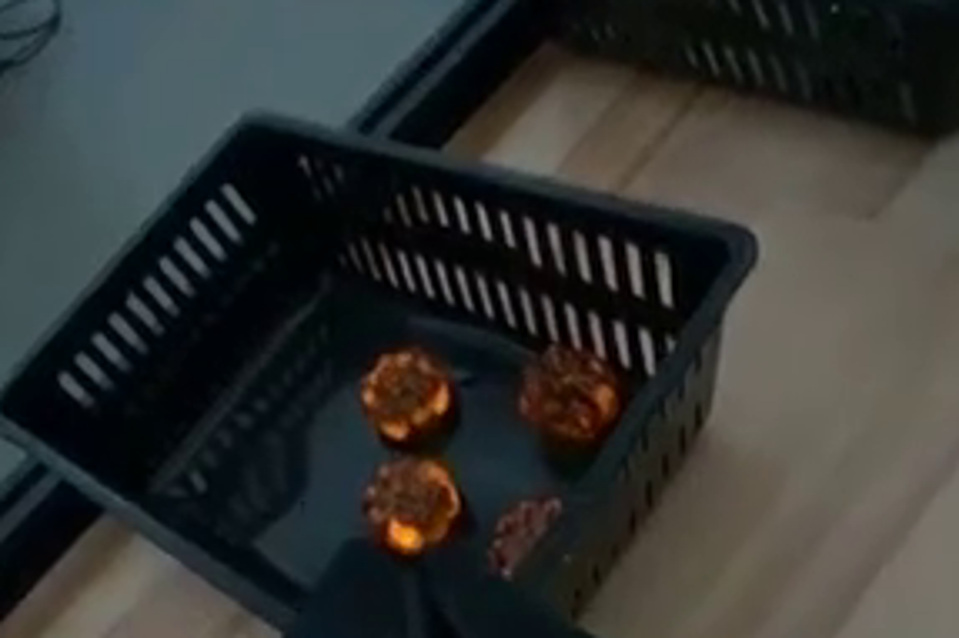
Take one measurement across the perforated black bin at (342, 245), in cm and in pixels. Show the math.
True size ~ 10.7 cm
Opposite edges: (312, 582), (416, 150)
Size in pixels = sqrt((416 - 312)**2 + (582 - 150)**2) = 444 px
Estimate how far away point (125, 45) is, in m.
2.26
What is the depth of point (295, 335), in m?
0.31
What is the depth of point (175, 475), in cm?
30.1
